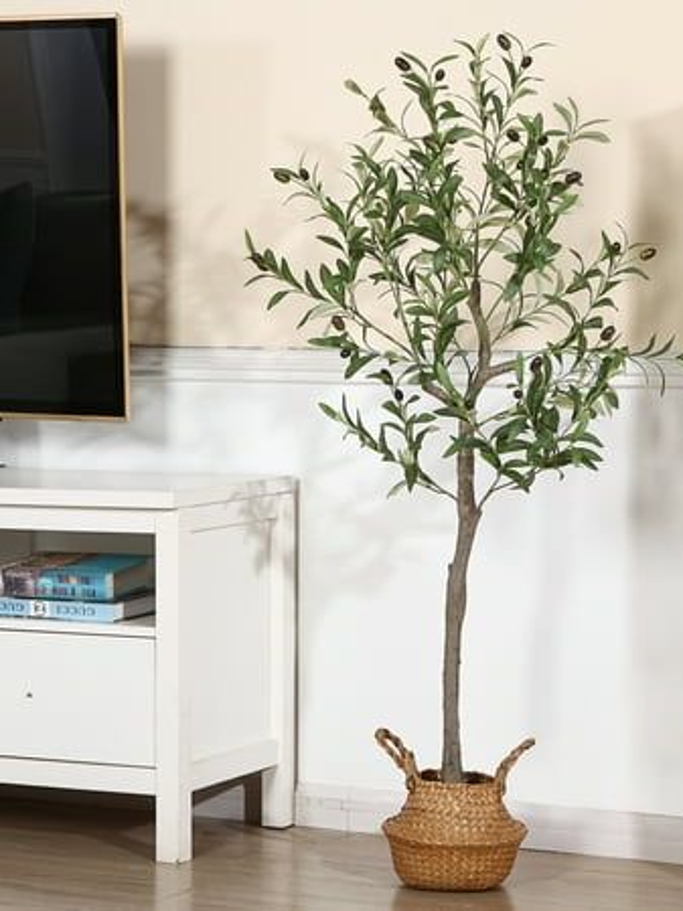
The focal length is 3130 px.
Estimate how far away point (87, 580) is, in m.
5.167
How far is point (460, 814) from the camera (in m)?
4.830
